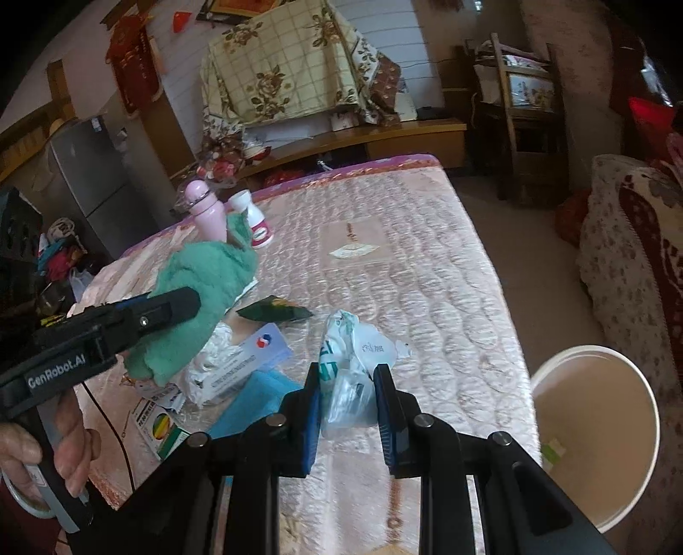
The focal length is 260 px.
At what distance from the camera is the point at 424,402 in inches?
8.01

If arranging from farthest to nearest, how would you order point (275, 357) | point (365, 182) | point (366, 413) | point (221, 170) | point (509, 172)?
point (221, 170), point (509, 172), point (365, 182), point (275, 357), point (366, 413)

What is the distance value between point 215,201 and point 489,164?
1.54 metres

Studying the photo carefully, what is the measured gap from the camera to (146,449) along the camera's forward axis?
222 millimetres

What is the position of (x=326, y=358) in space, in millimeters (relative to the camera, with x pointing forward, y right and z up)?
(111, -8, -25)

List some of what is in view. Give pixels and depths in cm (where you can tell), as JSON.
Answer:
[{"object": "blue sheet", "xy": [252, 397], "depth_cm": 21.7}, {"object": "dark green snack packet", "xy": [278, 311], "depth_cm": 28.9}, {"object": "white box", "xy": [252, 359], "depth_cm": 26.1}, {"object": "pink quilted cover", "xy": [404, 256], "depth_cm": 34.1}, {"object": "white bucket", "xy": [597, 435]}]

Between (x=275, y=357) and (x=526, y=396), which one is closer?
(x=526, y=396)

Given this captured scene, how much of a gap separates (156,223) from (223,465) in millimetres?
2651

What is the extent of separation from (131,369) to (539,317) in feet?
3.10

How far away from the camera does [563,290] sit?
699 mm

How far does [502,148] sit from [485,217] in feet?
1.26

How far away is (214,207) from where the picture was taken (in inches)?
16.51

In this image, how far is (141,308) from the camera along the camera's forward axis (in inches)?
4.05

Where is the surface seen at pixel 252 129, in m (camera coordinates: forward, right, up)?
(1.345, -0.599, 1.093)

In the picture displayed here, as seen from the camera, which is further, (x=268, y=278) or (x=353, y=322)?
(x=268, y=278)

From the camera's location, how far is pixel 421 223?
15.17 inches

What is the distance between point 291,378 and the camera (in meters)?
0.26

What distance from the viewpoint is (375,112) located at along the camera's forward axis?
1.18m
